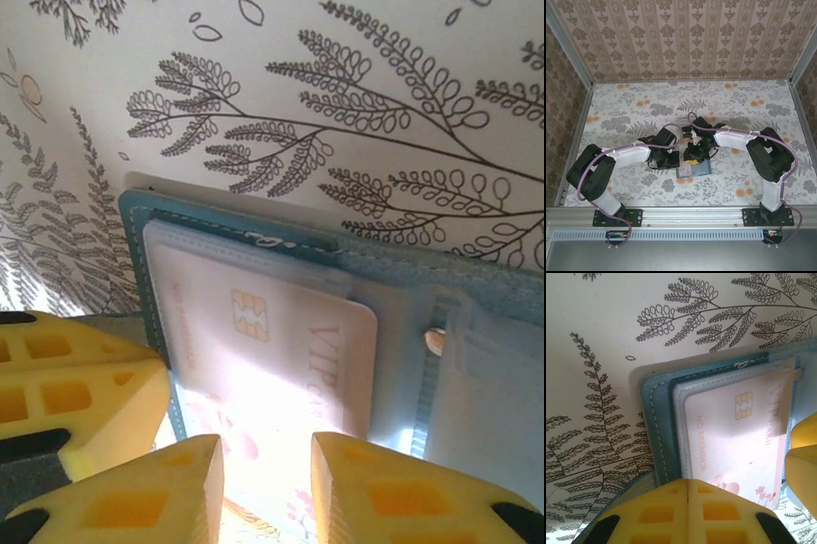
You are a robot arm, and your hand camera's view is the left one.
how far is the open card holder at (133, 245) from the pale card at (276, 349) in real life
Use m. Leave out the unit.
0.047
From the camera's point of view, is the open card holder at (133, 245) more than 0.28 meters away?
no
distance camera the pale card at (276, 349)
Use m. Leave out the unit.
0.100
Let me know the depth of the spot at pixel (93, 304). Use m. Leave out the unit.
0.155
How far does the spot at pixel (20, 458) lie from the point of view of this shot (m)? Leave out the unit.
0.084
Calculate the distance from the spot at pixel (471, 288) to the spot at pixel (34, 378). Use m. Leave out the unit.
0.092
